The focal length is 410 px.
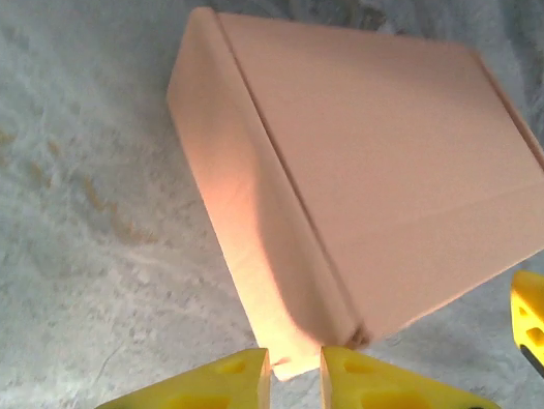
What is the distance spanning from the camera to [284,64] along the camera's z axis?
0.122 m

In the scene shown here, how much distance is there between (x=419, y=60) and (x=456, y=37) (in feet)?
0.399

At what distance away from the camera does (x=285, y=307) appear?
0.363ft

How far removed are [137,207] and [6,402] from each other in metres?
0.072

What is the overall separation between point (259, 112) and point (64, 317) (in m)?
0.092

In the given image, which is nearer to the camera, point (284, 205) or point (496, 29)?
point (284, 205)

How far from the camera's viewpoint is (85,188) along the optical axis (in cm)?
13.6

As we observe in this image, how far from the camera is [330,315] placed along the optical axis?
0.098m

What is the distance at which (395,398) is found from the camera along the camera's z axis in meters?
0.068

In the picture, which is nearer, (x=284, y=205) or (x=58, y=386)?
(x=284, y=205)

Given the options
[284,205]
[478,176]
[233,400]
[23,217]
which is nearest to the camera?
[233,400]

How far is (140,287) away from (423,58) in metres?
0.143

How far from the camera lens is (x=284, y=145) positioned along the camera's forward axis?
10.9 cm

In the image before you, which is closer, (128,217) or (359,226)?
(359,226)

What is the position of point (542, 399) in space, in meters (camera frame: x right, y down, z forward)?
(0.263, 0.189, 0.375)

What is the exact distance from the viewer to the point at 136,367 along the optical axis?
14.7 cm

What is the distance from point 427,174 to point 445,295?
0.042m

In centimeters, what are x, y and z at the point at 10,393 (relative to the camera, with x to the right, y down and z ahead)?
(-8.1, 5.8, 12.5)

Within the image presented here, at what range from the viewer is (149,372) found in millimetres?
150

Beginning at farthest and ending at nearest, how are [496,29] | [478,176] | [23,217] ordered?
[496,29]
[478,176]
[23,217]

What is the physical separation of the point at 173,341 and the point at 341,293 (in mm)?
85

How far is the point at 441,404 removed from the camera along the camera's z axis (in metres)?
0.062

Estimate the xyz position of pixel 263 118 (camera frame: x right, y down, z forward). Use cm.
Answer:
(-0.2, -2.3, 11.0)
